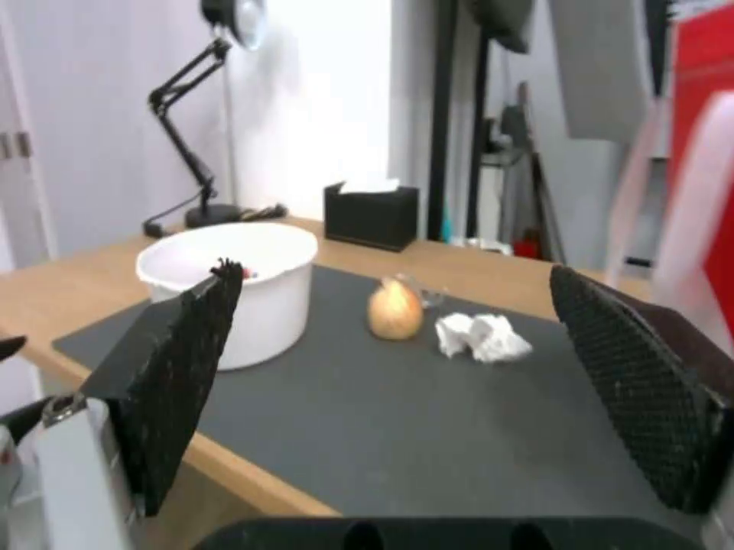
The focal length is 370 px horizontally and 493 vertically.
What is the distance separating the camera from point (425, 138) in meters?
1.202

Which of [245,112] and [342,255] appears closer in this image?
[342,255]

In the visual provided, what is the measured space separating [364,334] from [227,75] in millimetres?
912

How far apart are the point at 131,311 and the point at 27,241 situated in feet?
2.386

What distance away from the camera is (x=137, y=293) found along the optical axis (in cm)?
63.6

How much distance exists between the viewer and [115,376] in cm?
7.6

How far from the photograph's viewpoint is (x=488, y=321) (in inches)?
17.86

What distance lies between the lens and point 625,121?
151.7cm

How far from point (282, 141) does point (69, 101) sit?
2.007 ft

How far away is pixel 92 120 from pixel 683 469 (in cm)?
142.3

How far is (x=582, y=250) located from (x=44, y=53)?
3.020 m

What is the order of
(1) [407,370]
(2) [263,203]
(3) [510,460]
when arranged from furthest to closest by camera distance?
(2) [263,203] → (1) [407,370] → (3) [510,460]

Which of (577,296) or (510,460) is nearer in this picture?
(577,296)

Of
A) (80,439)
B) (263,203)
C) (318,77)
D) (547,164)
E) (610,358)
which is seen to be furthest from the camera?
(547,164)

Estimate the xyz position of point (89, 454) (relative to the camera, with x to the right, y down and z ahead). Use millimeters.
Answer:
(-48, 24, 64)

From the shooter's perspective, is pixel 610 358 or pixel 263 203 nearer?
pixel 610 358

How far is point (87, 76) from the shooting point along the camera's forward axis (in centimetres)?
109.4

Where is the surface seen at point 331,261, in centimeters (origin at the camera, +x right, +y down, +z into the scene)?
(-7.8, -1.6, 80.4)

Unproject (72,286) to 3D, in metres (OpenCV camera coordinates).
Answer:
(-0.526, 0.021, 0.658)

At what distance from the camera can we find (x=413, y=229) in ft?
2.995

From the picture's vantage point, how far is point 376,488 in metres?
0.322

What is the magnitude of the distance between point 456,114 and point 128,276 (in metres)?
1.091

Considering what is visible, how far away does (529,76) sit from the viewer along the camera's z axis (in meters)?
2.609
